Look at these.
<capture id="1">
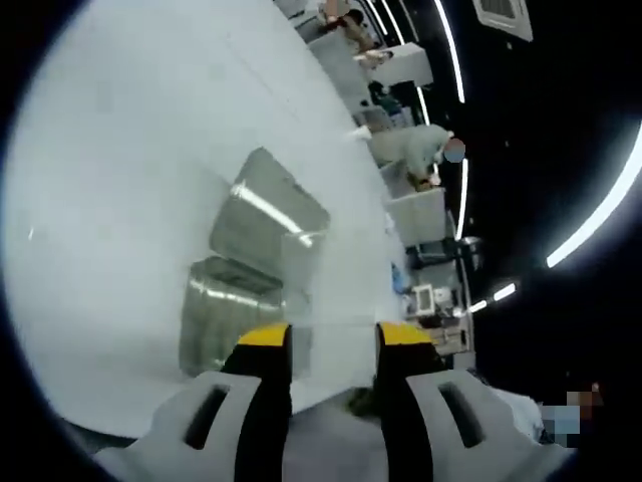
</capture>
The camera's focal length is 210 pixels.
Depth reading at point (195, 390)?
Approximately 1.8 inches.
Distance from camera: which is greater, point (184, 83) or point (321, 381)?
Point (321, 381).
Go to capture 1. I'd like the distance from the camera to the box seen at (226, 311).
Approximately 8.1 inches.
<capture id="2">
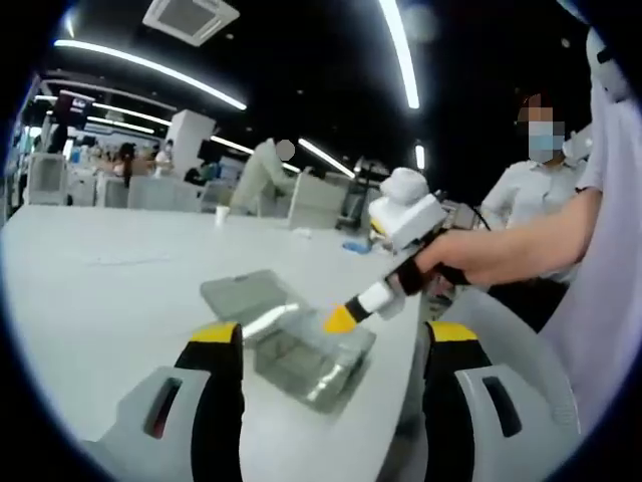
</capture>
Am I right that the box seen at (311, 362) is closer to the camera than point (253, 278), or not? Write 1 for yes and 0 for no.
1
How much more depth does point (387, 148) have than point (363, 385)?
Approximately 172.8 inches.
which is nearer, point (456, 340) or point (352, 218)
Point (456, 340).
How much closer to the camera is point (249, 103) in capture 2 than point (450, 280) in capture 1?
29.8 inches.
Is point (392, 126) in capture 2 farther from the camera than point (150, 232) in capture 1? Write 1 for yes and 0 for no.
1
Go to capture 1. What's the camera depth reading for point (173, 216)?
Approximately 6.7 inches.
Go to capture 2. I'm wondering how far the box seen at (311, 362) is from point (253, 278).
Approximately 6.9 inches.
